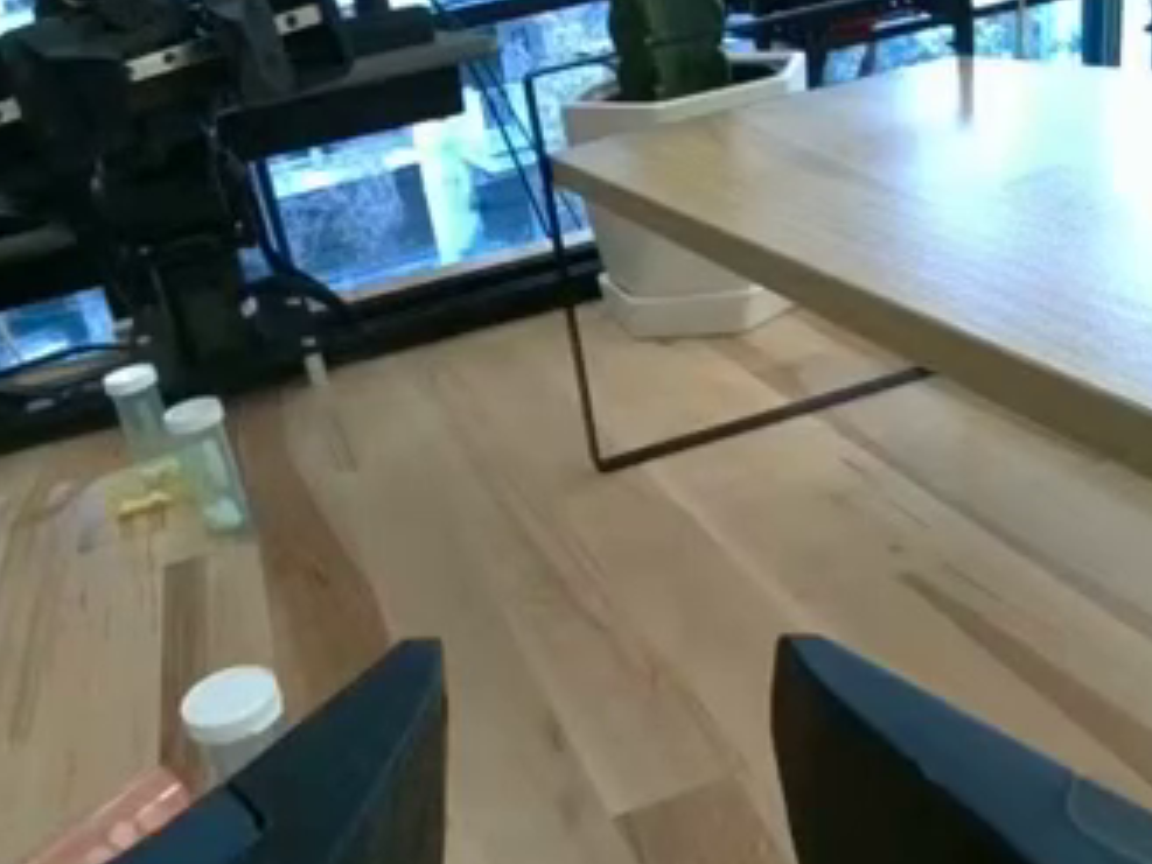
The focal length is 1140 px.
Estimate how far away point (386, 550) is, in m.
0.50
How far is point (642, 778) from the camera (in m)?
0.34
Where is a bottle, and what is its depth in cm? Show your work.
Pixel: (197, 418)
Edges: (189, 400), (222, 528)
Apparent size = sqrt((222 - 189)^2 + (528 - 400)^2) = 132 px
True size ≈ 6.4 cm
Depth = focal length * true size / apparent size = 1140 * 6.4 / 132 = 55.3 cm
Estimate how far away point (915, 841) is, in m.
0.08
